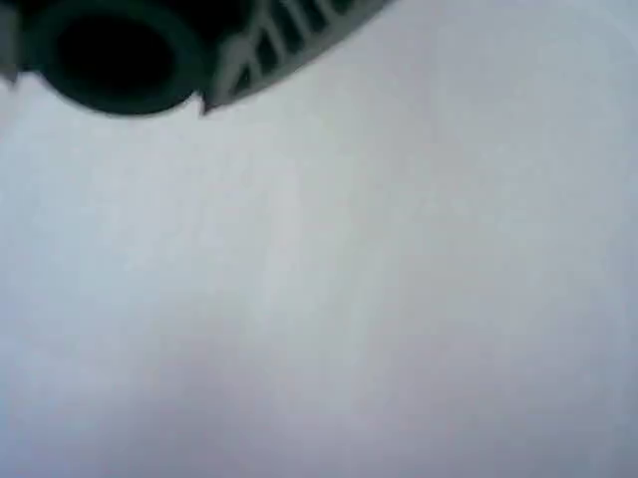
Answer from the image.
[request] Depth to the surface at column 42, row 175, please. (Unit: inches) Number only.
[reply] 8.1
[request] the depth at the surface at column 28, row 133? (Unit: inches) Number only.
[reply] 7.8
